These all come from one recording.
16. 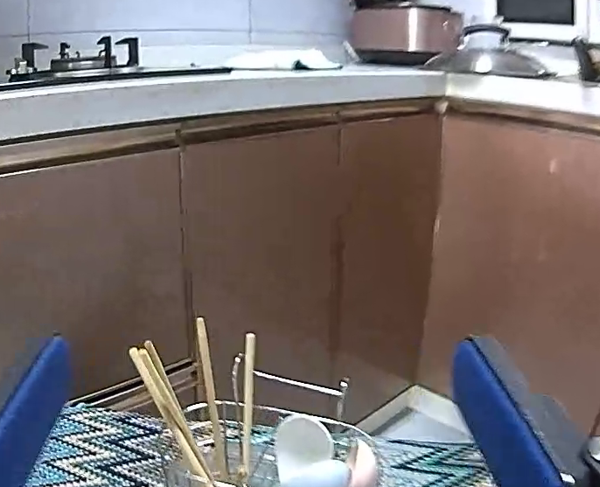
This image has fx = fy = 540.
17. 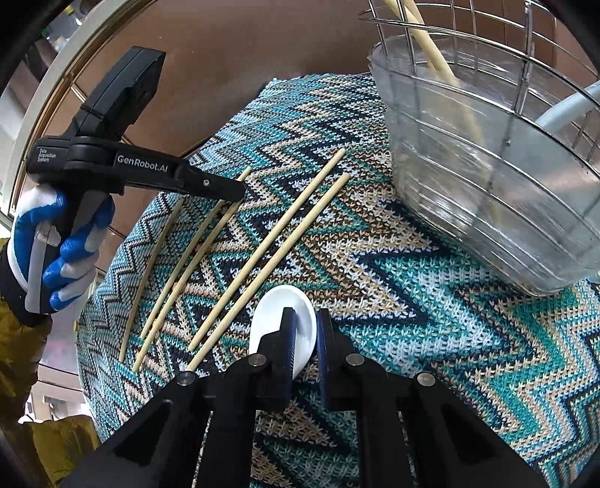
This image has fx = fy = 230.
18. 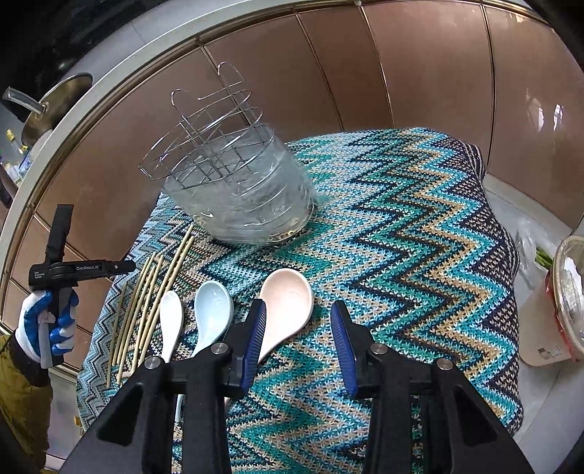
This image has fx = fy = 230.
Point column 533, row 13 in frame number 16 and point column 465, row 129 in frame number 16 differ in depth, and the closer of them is point column 465, row 129 in frame number 16.
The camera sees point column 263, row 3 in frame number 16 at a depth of 134 cm.
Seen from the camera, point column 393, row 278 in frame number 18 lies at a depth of 16 cm.
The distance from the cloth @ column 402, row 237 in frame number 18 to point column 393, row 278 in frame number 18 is 4 cm.
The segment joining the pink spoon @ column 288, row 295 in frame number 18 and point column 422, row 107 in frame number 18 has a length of 88 cm.
